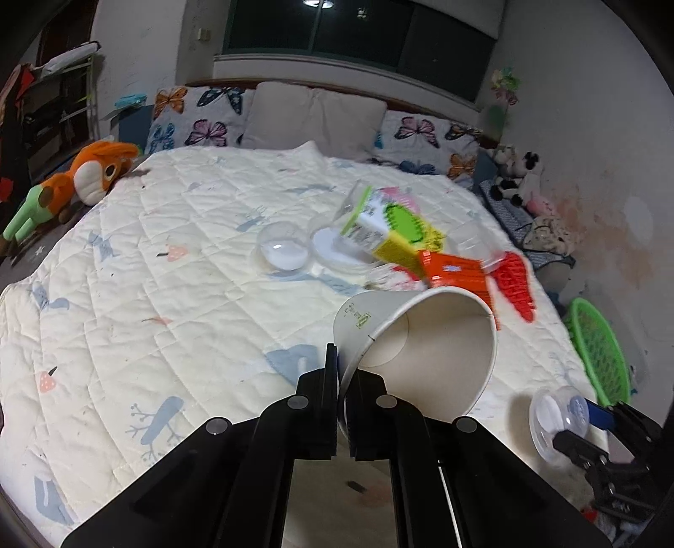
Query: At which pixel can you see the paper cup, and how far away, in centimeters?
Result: (421, 350), 13.4 cm
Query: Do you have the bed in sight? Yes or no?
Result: Yes
